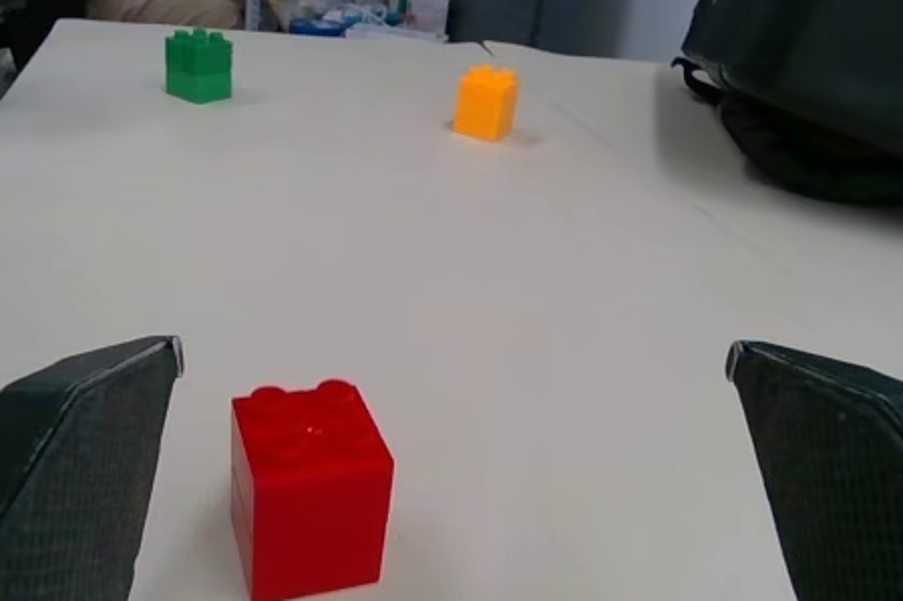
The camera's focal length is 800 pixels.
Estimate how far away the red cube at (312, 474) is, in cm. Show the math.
Actual size ~ 5.0 cm
Edge pixels: (310, 389), (317, 594)
Apparent size = sqrt((317 - 310)**2 + (594 - 389)**2) = 205 px
Depth = focal length * actual size / apparent size = 800 * 5.0 / 205 = 19.5 cm
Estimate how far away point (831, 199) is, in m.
0.532
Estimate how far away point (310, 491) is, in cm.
17.9
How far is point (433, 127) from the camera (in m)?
0.556
